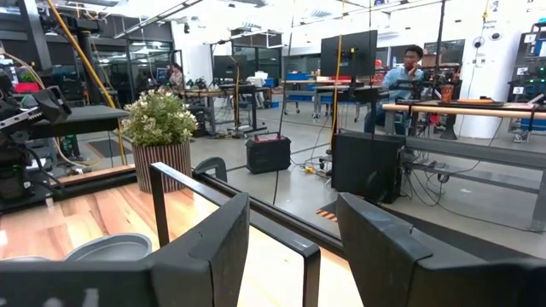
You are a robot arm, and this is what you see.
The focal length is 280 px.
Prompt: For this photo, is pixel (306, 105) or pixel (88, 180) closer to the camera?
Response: Pixel (88, 180) is closer to the camera.

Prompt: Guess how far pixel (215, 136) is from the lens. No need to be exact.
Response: Roughly 494cm from the viewpoint.

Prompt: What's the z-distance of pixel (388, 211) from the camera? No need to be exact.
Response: 230cm from the camera.

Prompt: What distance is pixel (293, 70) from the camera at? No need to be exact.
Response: 551cm or so.

